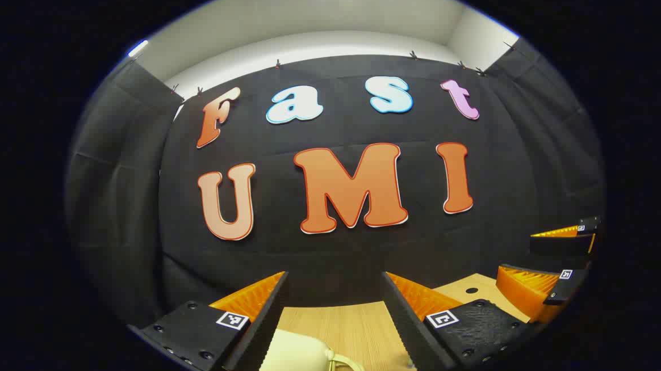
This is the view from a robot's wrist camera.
How much distance separates the camera from point (229, 188)? Answer in a sentence.

The camera is 65.8 centimetres from point (229, 188).

How much distance separates the camera from point (304, 251)? Answer in a sentence.

The camera is 64.2 centimetres from point (304, 251).

How much distance separates the camera from point (212, 160)? Answer in a sentence.

The camera is 66.8 centimetres from point (212, 160).

How much distance separates the camera from point (434, 75)? Answer in a sentence.

The camera is 71.2 centimetres from point (434, 75).

How much distance separates the camera from point (393, 95)? Answer in a sentence.

The camera is 70.0 centimetres from point (393, 95).

How much distance separates the camera from point (225, 269)? Answer in a sentence.

The camera is 63.4 centimetres from point (225, 269).

Camera distance of point (300, 136)? Tell me briefly.

67.7 centimetres, roughly.

How much is the distance from point (304, 251) to point (434, 75)? Tell me briefly.

Roughly 120.2 centimetres in a straight line.

